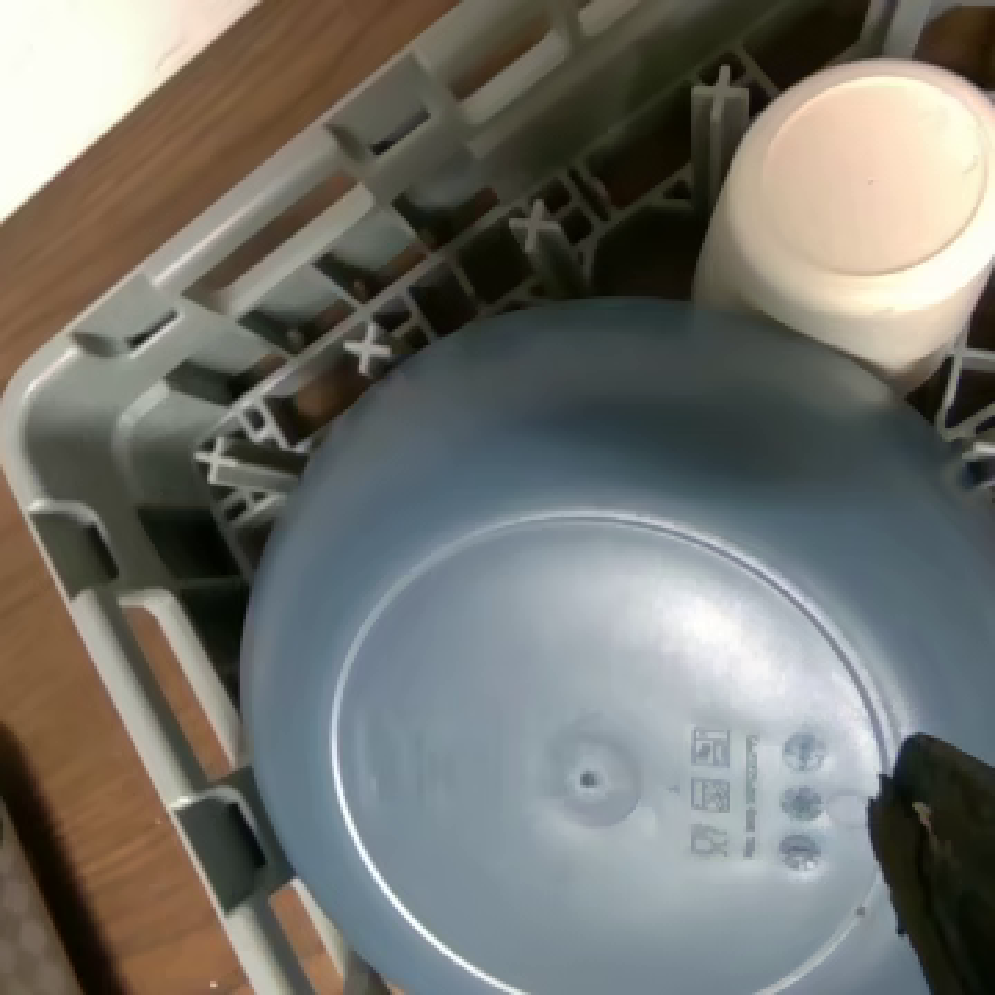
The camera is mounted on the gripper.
Relative to the jaws, the side-to-side position of the white cup near column 863, row 216 is 0.09 m right.
For the arm to point straight at the white cup near column 863, row 216, its up/down shift in the gripper's own frame is 0.05 m up.
Looking through the camera, the white cup near column 863, row 216 is about 0.18 m away.
